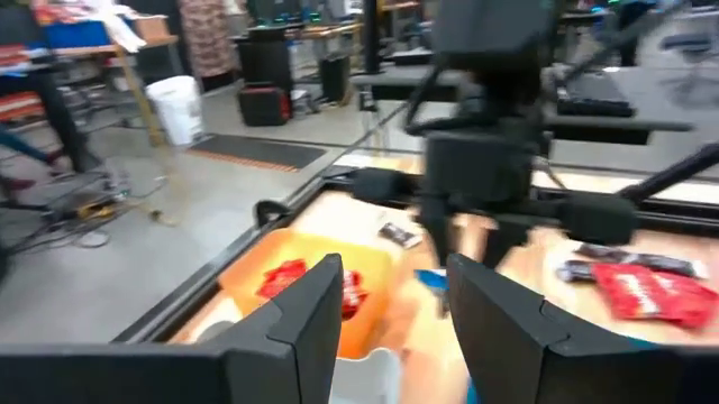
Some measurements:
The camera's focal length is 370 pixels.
**Question:** Compared to 0.8 meters, is the white bin at pixel (173, 93) wider? Yes or no?
**Answer:** no

**Question:** Give an estimate of the overall length of the white bin at pixel (173, 93). Report lengths in meters. Tell me briefly.
**Answer:** Around 0.68 meters, longest side.

**Question:** What's the depth to the orange tray (meters)? Tell me briefly.
**Answer:** Looks like 0.52 meters.

**Question:** I'd like to know the distance between the orange tray at pixel (285, 245) and the white bin at pixel (173, 93). Report lengths in meters. Answer in a sentence.
**Answer:** I'd say 3.73 meters.

**Question:** At what distance from the camera does the white bin at pixel (173, 93) appear (meters)? Answer in a sentence.
**Answer:** Its depth is about 3.59 meters.

